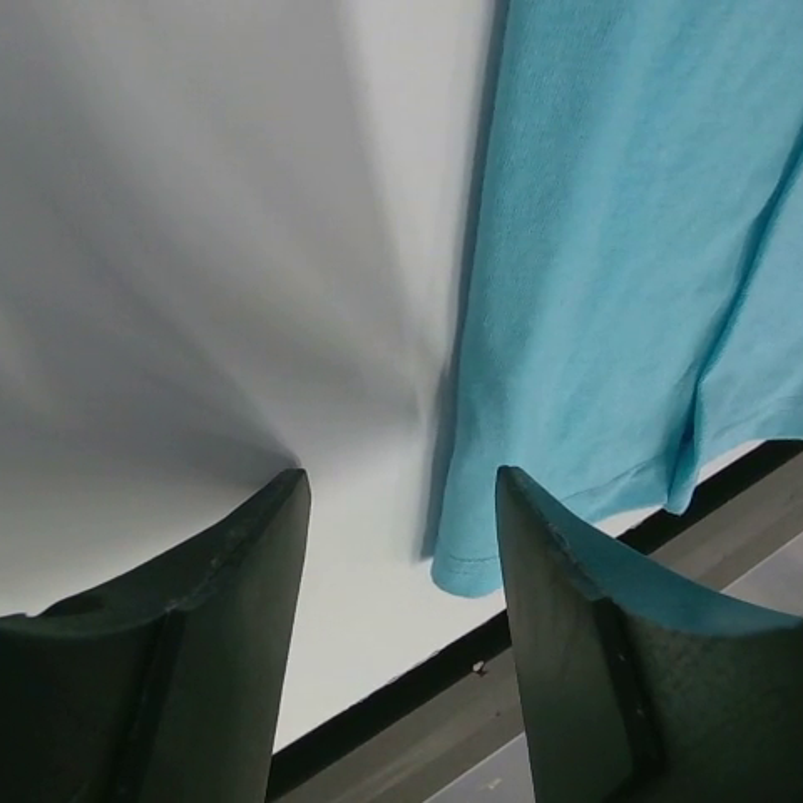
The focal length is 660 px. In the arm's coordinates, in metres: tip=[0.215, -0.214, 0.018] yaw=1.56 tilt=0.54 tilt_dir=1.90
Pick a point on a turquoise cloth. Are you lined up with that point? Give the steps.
Turquoise cloth: at (706, 246)
Where the gripper would land: (376, 456)
Error right in the picture ≈ 0.100 m
Error up in the picture ≈ 0.030 m
Picture right, in the arm's axes = (cos(yaw), sin(yaw)) = (cos(1.56), sin(1.56)) = (0.011, 1.000)
Picture up, in the arm's axes = (-sin(yaw), cos(yaw)) = (-1.000, 0.011)
Move = error right · picture right + error up · picture up = 0.100 · (0.011, 1.000) + 0.030 · (-1.000, 0.011) = (-0.029, 0.100) m
Goal = tip + move = (0.215, -0.214) + (-0.029, 0.100) = (0.186, -0.114) m
Distance to move = √((-0.029)² + 0.100²) = 0.104 m
Lined up (within 0.02 m)? 0.104 ≥ 0.02, so no
